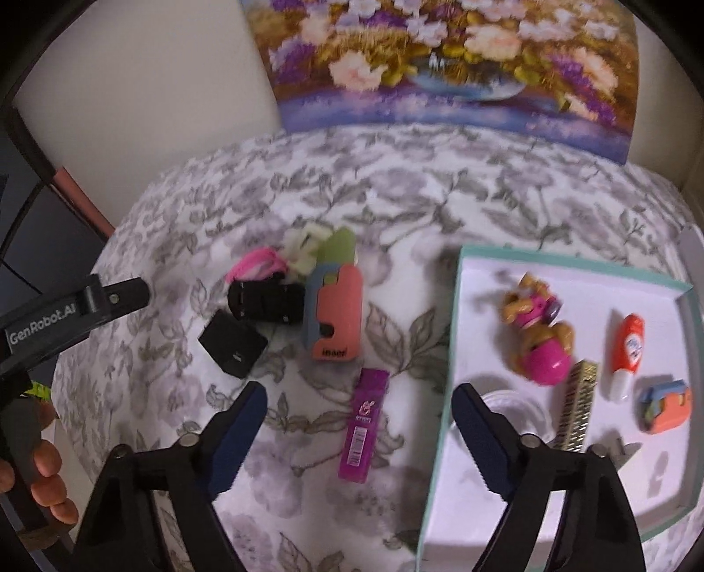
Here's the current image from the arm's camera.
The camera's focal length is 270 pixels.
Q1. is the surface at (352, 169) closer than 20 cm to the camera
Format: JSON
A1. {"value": false}

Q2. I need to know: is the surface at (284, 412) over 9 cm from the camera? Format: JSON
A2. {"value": true}

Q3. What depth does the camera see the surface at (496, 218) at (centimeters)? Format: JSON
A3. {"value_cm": 22.5}

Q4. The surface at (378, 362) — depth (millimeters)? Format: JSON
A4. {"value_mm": 194}

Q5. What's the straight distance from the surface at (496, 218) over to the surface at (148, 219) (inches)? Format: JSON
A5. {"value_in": 24.3}

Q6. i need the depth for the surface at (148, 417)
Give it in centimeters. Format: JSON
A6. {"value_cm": 21.5}

